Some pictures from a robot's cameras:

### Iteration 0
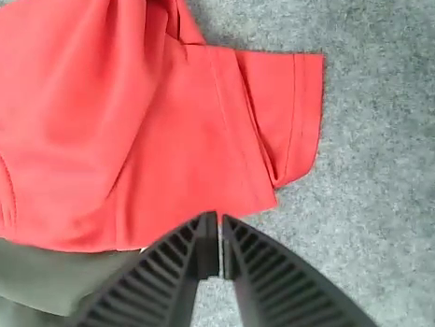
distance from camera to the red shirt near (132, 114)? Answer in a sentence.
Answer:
Measured from the camera, the red shirt near (132, 114) is 0.228 m away.

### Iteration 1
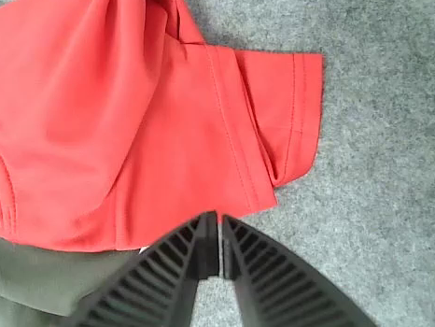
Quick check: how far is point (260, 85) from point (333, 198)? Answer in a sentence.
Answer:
Measured in 3D, the distance from point (260, 85) to point (333, 198) is 0.087 m.

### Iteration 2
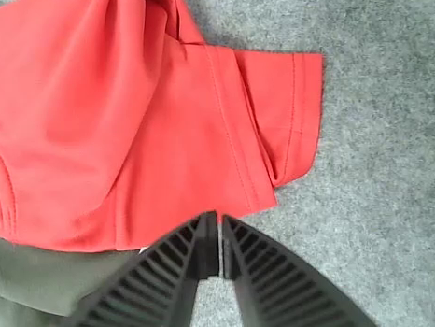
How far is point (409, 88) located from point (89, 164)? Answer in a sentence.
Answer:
The Euclidean distance from point (409, 88) to point (89, 164) measures 0.194 m.
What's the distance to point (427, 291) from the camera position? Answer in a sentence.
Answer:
The distance from the camera to point (427, 291) comes out to 0.257 m.

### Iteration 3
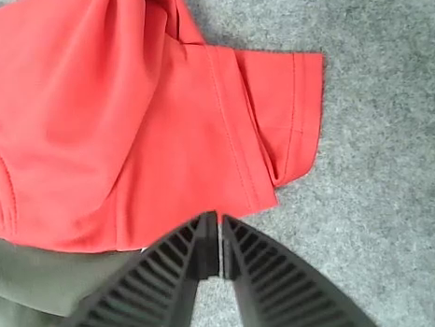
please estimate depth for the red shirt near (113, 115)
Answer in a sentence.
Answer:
Looking through the camera, the red shirt near (113, 115) is about 0.226 m away.
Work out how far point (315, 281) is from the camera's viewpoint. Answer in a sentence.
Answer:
The picture puts point (315, 281) at a depth of 0.097 m.
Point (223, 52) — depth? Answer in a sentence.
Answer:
Point (223, 52) is at a depth of 0.257 m.
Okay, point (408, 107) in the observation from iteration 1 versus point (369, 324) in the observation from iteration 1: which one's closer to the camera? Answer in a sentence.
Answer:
Out of point (408, 107) in the observation from iteration 1 and point (369, 324) in the observation from iteration 1, closest to the camera is point (369, 324) in the observation from iteration 1.
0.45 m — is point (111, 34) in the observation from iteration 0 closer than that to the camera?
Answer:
yes
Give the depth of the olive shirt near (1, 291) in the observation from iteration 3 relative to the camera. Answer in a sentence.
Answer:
The camera is separated from the olive shirt near (1, 291) in the observation from iteration 3 by 0.236 m.
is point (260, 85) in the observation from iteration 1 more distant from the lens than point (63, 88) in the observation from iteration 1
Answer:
yes
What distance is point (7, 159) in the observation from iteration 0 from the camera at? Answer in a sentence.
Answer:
The camera is separated from point (7, 159) in the observation from iteration 0 by 0.239 m.
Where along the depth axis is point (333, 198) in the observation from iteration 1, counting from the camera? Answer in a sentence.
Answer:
The depth at point (333, 198) in the observation from iteration 1 is 0.268 m.
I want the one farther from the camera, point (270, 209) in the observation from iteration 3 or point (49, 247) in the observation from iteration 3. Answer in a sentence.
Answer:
Ranking point (270, 209) in the observation from iteration 3 and point (49, 247) in the observation from iteration 3 by depth, the farther comes out as point (270, 209) in the observation from iteration 3.
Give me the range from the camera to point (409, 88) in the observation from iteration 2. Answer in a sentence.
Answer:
The distance from the camera to point (409, 88) in the observation from iteration 2 is 0.253 m.
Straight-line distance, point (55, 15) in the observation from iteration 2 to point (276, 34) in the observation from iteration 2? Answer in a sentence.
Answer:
Measured point to point, point (55, 15) in the observation from iteration 2 and point (276, 34) in the observation from iteration 2 are 0.135 m apart.
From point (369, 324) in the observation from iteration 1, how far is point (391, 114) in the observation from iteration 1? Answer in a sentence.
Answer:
The segment joining point (369, 324) in the observation from iteration 1 and point (391, 114) in the observation from iteration 1 has a length of 0.204 m.
